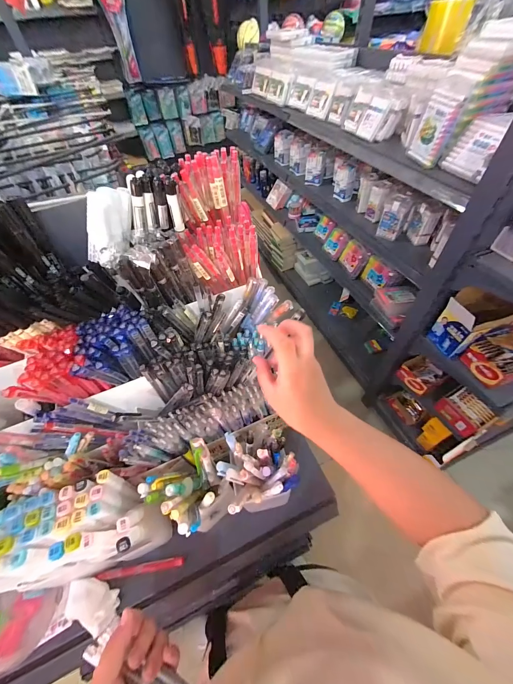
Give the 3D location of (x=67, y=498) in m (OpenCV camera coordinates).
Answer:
(-0.214, 0.177, 0.299)

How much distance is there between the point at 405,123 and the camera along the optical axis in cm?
103.8

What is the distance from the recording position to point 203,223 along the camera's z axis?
1.079 feet

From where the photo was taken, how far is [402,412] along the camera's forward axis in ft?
4.295

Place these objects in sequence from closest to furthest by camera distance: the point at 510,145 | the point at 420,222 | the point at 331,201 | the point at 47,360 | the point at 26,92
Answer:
the point at 47,360
the point at 510,145
the point at 26,92
the point at 420,222
the point at 331,201

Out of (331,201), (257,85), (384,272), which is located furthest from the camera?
(257,85)

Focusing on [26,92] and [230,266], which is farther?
[26,92]

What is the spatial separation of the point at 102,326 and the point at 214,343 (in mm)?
137

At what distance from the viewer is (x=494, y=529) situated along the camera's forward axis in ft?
0.898

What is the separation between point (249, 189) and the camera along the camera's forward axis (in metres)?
2.298

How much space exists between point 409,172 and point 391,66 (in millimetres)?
418

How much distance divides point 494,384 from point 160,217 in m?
1.117

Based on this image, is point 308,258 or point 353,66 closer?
point 353,66

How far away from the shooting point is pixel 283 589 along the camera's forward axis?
42.2cm

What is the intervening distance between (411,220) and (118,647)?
1419mm

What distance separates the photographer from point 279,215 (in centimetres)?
204.8

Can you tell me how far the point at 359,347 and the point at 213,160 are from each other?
1686 millimetres

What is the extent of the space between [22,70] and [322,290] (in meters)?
1.728

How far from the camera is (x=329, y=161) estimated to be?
1473 mm

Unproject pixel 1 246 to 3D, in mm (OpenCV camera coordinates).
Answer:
(-271, -102, 281)

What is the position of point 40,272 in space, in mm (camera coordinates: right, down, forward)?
(-249, -81, 306)

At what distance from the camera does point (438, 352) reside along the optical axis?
3.275 ft

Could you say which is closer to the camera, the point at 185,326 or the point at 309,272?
the point at 185,326
